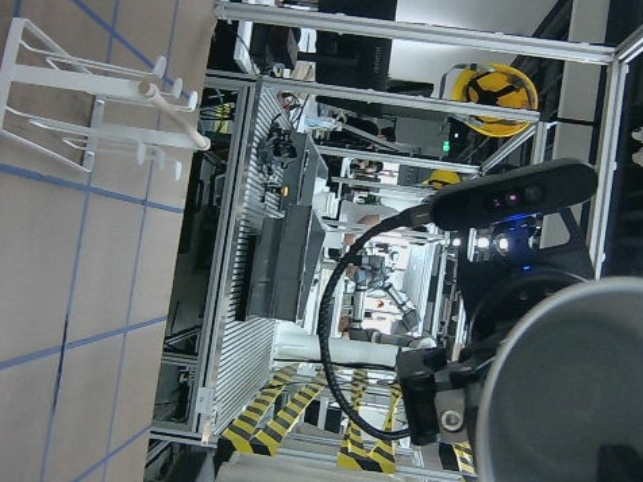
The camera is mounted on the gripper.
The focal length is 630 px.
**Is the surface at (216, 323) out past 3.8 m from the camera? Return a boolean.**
false

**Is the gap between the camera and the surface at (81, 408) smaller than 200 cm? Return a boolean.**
true

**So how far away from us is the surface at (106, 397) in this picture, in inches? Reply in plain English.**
From the lens, the surface at (106, 397) is about 44.7 in away.

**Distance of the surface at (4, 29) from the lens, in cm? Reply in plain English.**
The distance between the lens and the surface at (4, 29) is 70.5 cm.

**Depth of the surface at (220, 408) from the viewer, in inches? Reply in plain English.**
The depth of the surface at (220, 408) is 81.5 in.

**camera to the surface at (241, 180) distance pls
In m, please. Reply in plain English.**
The camera is separated from the surface at (241, 180) by 1.986 m.

